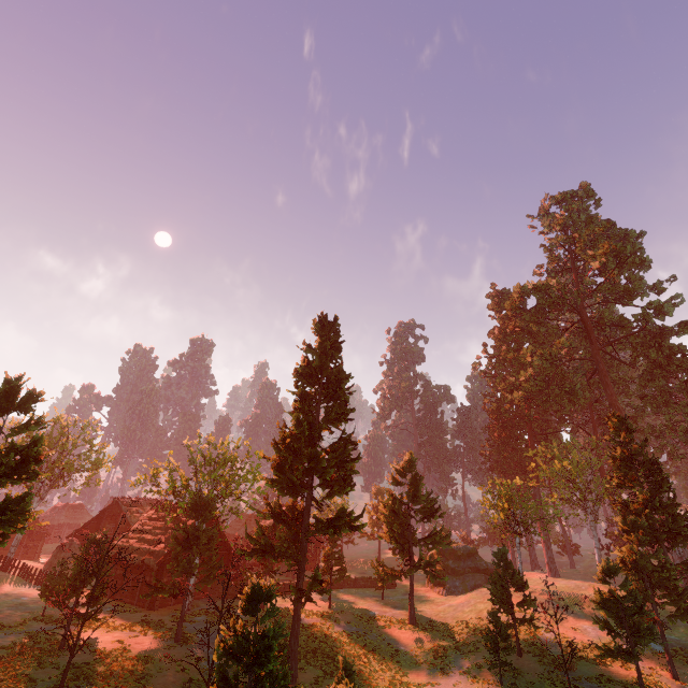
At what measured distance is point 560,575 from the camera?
44.5 metres

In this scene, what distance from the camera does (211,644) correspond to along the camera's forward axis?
2277cm

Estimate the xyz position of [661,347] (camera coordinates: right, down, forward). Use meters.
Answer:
(38.81, 0.46, 42.03)

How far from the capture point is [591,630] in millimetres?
26641

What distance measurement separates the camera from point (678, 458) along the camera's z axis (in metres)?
39.2

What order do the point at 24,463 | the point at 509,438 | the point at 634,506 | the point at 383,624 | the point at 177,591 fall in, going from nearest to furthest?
1. the point at 24,463
2. the point at 177,591
3. the point at 634,506
4. the point at 383,624
5. the point at 509,438

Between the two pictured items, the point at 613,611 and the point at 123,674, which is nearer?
the point at 123,674

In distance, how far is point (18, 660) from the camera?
18.2m

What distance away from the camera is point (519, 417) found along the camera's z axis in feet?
170

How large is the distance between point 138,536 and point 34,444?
73.8 feet

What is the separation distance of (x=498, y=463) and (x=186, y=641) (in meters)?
47.5

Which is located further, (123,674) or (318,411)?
(318,411)

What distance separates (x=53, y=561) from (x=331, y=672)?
3478 centimetres

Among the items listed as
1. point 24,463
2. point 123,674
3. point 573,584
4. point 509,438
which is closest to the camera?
point 24,463

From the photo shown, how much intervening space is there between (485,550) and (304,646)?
215ft

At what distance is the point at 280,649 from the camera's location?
1925 cm

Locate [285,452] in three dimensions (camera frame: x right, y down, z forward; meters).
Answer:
(-4.26, 7.85, 24.98)

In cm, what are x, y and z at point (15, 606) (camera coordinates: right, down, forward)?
(-2607, 2087, 2731)

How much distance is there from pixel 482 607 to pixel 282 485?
2375 centimetres

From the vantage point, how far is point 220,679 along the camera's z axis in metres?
12.2

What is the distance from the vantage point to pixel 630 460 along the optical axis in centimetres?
2723

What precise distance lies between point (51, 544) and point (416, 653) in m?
68.0

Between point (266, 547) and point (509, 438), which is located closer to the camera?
point (266, 547)
